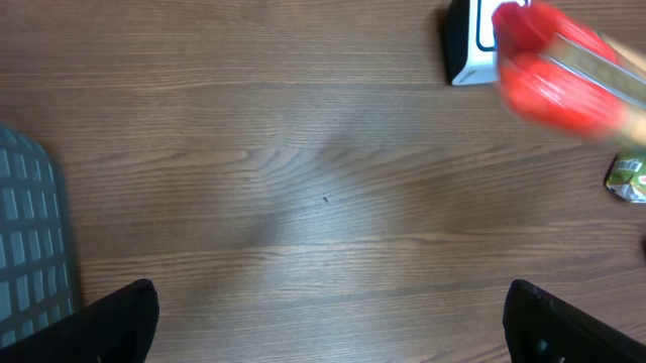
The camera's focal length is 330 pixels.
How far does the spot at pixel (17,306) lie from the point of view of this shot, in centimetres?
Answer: ~25.0 centimetres
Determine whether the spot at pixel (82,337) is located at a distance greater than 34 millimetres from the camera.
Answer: Yes
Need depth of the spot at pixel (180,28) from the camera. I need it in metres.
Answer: ~0.418 metres
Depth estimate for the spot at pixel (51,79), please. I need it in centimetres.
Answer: ~38.7 centimetres
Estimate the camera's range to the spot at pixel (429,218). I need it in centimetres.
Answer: ~45.9 centimetres
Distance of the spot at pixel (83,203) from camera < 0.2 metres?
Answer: No
